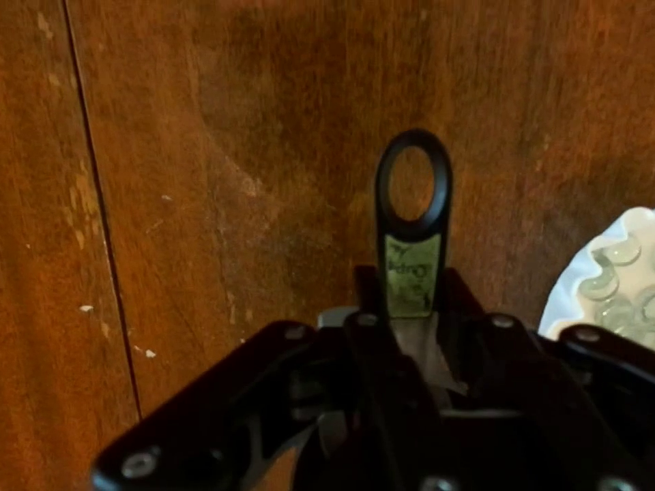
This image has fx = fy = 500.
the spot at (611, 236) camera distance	8.3 in
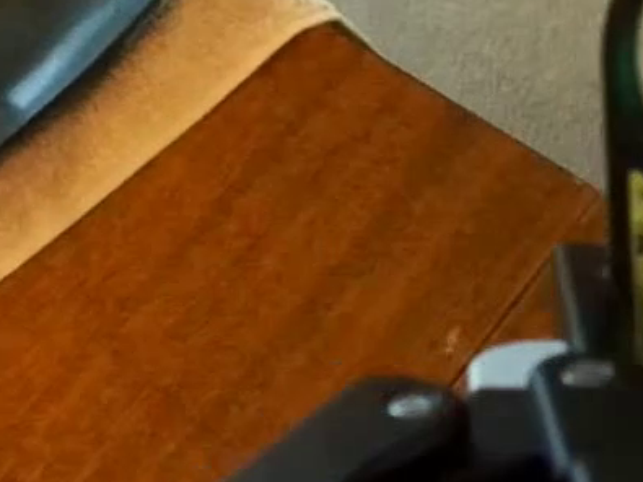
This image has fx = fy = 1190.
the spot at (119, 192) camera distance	17.9 in
